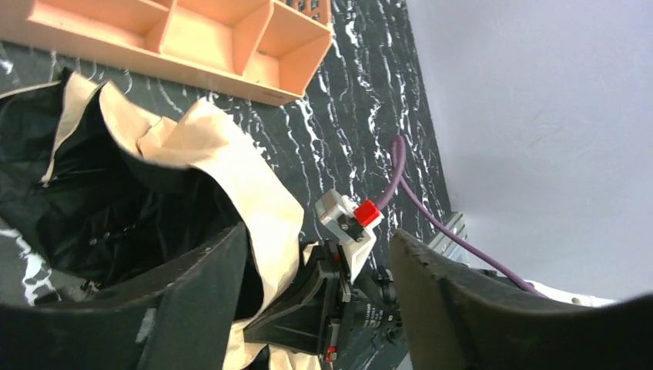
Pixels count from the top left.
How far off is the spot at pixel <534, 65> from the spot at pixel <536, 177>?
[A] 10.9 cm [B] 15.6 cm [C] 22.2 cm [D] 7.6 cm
[C]
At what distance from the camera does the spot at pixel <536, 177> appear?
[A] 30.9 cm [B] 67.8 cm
[B]
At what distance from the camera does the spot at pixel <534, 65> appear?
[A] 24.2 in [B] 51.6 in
[A]
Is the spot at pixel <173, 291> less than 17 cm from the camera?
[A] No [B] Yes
[B]
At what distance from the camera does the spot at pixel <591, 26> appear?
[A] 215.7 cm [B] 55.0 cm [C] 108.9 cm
[B]
